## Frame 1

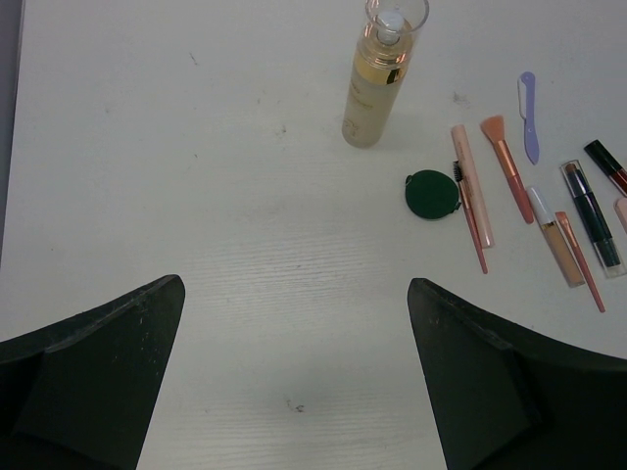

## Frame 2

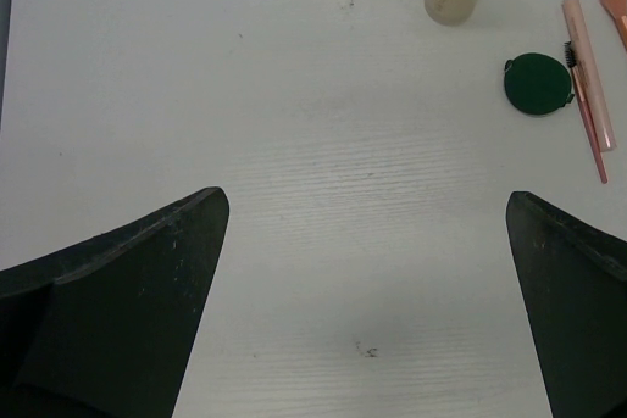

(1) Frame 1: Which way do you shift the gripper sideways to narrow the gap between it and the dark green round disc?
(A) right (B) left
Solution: A
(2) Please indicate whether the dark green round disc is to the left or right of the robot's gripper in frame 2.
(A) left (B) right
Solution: B
